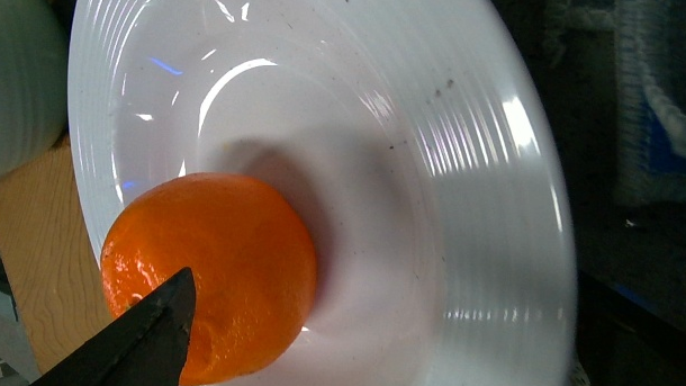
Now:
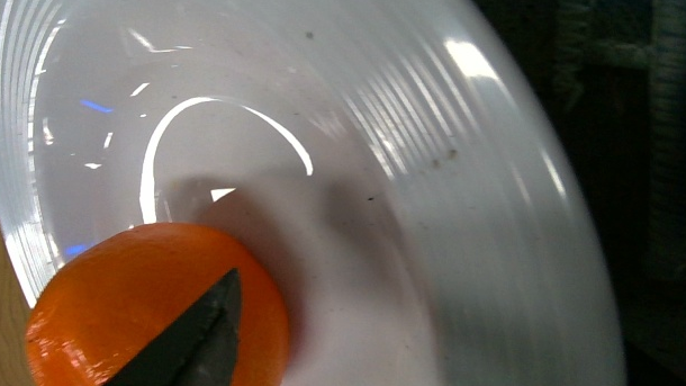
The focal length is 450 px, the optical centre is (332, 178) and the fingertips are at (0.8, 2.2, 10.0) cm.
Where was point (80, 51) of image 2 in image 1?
[160, 25]
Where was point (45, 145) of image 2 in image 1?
[121, 105]
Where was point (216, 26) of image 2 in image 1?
out of view
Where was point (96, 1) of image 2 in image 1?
out of view
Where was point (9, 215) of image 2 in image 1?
[84, 166]
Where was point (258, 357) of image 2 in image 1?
[290, 281]
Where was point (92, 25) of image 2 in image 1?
[173, 2]
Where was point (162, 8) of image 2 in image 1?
out of view
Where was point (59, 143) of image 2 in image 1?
[133, 103]
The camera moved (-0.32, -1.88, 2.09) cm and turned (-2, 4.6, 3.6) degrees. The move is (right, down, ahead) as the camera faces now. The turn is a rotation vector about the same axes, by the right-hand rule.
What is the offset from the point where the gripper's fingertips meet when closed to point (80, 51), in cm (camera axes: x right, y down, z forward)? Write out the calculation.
Match in image 1: (160, 25)
Lens distortion: small
Corrected for the turn = (160, 25) rotated by (2, -4.6, -3.6) degrees = (104, 14)
Parallax in y = 14 - 51 = -37 px
Pixels from centre = 14 - 178 = -164 px
Depth = (focal length * move down - pixels from centre * move ahead) / parallax = (450 * (-1.88) - (-164) * 2.09) / (-37) = (-846 - (-342.76)) / (-37) = -503.24 / (-37) = 13.6 cm
Right of the camera = (x - centre x) * depth / focal length = (80 - 332) * 13.6 / 450 = -7.6 cm
Down from the camera = (y - centre y) * depth / focal length = (51 - 178) * 13.6 / 450 = -3.8 cm
From the fingertips = (right, down, depth) - fingertips = (-7.6, -3.8, 13.6) - (0.8, 2.2, 10.0) = (-8.4, -6.0, 3.6) cm
Would the fingertips close on that exact spot? no
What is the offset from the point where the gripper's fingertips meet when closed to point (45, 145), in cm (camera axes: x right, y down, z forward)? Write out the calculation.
Match in image 1: (121, 105)
Lens distortion: small
Corrected for the turn = (121, 105) rotated by (2, -4.6, -3.6) degrees = (69, 101)
Parallax in y = 101 - 145 = -44 px
Pixels from centre = 101 - 178 = -77 px
Depth = (focal length * move down - pixels from centre * move ahead) / parallax = (450 * (-1.88) - (-77) * 2.09) / (-44) = (-846 - (-160.93)) / (-44) = -685.07 / (-44) = 15.6 cm
Right of the camera ~ -10.1 cm
Down from the camera ~ -1.2 cm
From the fingertips = (right, down, depth) - fingertips = (-10.1, -1.2, 15.6) - (0.8, 2.2, 10.0) = (-10.9, -3.4, 5.6) cm
Would the fingertips close on that exact spot? no
